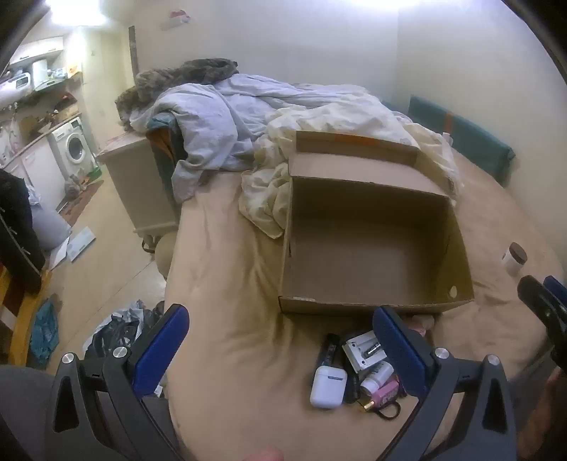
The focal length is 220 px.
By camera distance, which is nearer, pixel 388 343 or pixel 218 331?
pixel 388 343

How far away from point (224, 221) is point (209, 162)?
6.95 inches

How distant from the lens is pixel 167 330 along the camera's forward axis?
0.083 metres

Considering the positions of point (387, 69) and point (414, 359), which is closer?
point (414, 359)

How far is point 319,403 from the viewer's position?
0.661ft

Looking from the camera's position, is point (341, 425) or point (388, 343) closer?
point (388, 343)

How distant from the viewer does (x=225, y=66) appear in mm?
718

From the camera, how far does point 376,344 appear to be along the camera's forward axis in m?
0.237

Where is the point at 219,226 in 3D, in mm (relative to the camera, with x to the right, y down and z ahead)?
(-128, -30, 435)

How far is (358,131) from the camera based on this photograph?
0.444 m

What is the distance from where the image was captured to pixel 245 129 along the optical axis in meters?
0.608

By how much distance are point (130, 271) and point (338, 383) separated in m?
1.089

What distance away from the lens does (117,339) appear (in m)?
0.521

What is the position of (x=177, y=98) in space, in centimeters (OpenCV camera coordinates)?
(-27.5, -37.6, 43.3)

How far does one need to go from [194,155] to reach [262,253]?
29.3 cm

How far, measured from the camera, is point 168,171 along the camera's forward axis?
1.612 ft

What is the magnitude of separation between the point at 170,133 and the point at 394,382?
640 mm
